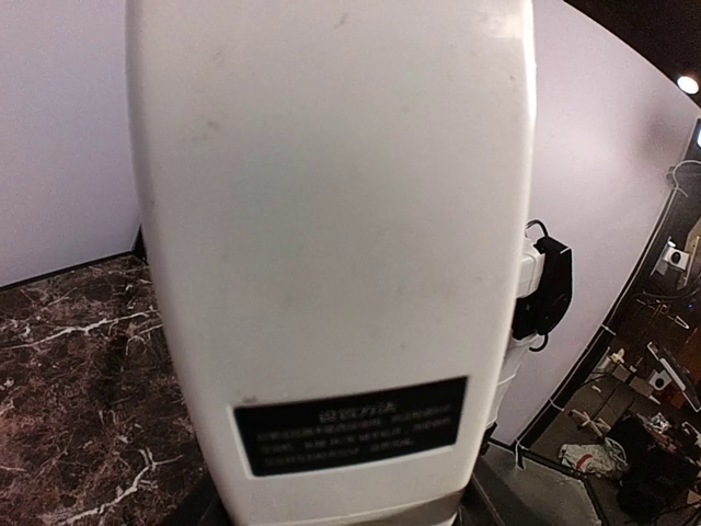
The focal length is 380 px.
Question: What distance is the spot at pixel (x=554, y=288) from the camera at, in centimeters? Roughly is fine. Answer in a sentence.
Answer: The estimated depth of the spot at pixel (x=554, y=288) from the camera is 34 cm.

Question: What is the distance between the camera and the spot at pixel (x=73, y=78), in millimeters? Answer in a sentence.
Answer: The spot at pixel (x=73, y=78) is at a depth of 420 mm.

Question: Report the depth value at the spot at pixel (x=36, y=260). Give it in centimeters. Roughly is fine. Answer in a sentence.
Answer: The spot at pixel (x=36, y=260) is at a depth of 51 cm.

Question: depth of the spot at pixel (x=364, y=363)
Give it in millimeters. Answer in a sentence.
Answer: In camera coordinates, the spot at pixel (x=364, y=363) has a depth of 51 mm.

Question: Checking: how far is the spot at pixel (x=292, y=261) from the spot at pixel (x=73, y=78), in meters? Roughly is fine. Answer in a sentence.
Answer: A string stretched from the spot at pixel (x=292, y=261) to the spot at pixel (x=73, y=78) would measure 0.61 m.

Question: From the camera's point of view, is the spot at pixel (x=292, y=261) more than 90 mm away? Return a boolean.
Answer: false

